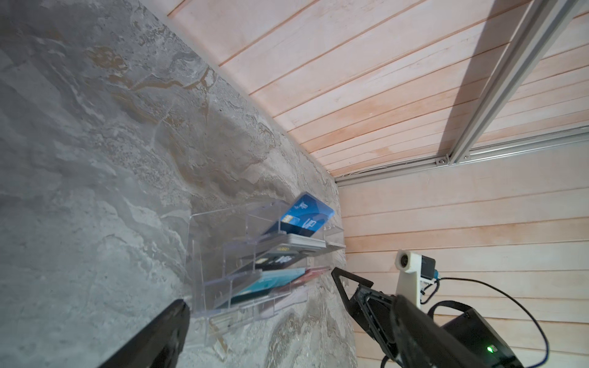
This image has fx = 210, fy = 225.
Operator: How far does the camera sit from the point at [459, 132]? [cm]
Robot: 56.2
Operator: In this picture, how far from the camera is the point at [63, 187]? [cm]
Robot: 12.2
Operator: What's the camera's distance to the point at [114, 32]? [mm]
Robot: 162
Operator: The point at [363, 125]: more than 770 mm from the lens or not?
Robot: No
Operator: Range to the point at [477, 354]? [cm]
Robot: 26.8
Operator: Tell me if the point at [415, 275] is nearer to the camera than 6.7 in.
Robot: No
